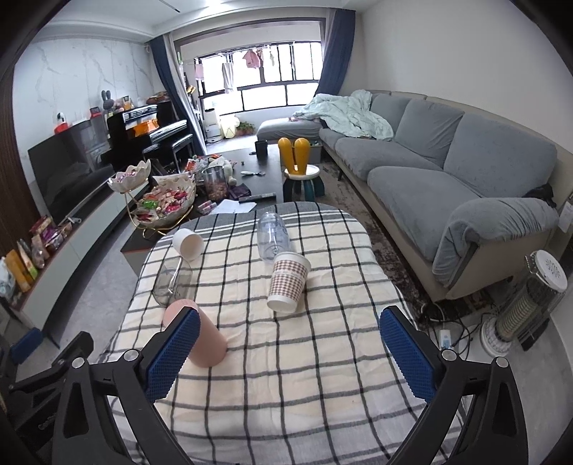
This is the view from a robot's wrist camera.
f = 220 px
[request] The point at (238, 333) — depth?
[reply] 35.1 cm.
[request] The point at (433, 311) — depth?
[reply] 81.0 cm.
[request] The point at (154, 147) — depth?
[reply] 209.8 cm.
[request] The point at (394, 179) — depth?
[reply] 97.5 cm.
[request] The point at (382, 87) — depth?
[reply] 216.8 cm.
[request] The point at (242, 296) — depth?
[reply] 41.6 cm.
